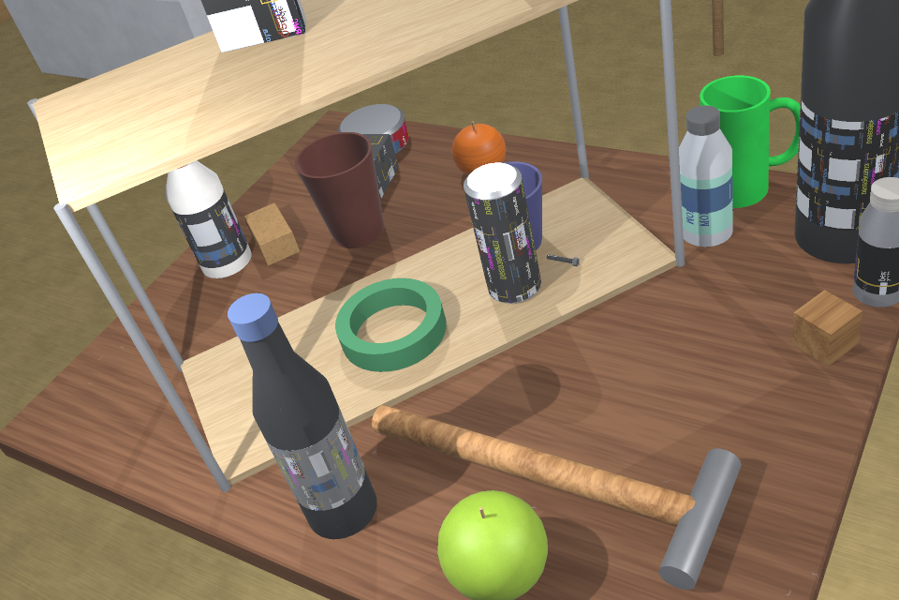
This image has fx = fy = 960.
Given 50cm, is the hammer @ (591, 484) nearer the camera than that? Answer yes or no.
no
What's the z-distance of the bottle @ (207, 220) from the camera (cm)? Round it.
102
how far the bottle @ (207, 220) from pixel (229, 242)
Use cm. Round it.
4
Please report the distance between the lens and pixel (115, 45). Use cm. Round it.
302
Work out how far pixel (47, 36) is from the camera's viewpoint. Use cm. Round it.
317
